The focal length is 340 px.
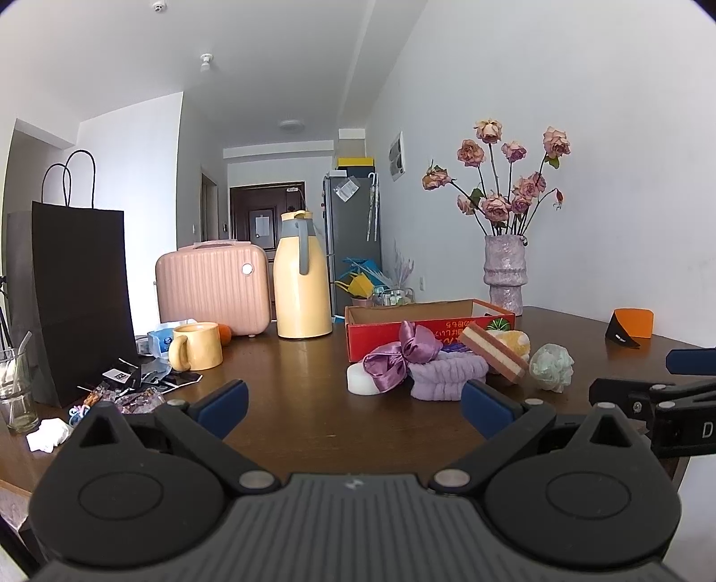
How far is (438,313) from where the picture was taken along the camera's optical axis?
2.718ft

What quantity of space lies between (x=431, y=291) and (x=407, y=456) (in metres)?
1.935

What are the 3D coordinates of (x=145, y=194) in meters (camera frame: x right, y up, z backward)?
(-1.968, 0.970, -2.574)

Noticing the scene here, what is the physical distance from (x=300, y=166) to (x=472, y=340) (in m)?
4.985

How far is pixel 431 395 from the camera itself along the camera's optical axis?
0.418 metres

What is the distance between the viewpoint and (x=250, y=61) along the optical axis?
223.9 cm

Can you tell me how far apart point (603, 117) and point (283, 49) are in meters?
2.508

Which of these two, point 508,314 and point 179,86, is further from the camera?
point 179,86

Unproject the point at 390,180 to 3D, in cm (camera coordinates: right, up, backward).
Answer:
(31.2, 107.3, -289.4)

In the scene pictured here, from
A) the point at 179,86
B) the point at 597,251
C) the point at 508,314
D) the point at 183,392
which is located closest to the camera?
the point at 183,392

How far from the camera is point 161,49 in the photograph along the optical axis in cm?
174.1

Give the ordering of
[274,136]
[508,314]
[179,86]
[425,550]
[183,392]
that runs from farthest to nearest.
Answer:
1. [274,136]
2. [179,86]
3. [508,314]
4. [183,392]
5. [425,550]

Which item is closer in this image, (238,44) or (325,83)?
(238,44)

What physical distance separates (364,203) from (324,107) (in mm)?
1258

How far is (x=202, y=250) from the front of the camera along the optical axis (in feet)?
2.549

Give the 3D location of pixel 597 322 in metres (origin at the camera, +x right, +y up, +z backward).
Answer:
(0.661, -0.064, -0.742)

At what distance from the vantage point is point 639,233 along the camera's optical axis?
592 millimetres

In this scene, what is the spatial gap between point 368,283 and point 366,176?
1.214 meters

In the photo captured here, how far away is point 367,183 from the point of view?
11.090 ft

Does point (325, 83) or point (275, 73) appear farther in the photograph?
point (325, 83)

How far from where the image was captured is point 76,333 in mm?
411

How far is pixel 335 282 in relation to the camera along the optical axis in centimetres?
337.6

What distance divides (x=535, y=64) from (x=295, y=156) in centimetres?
446.2
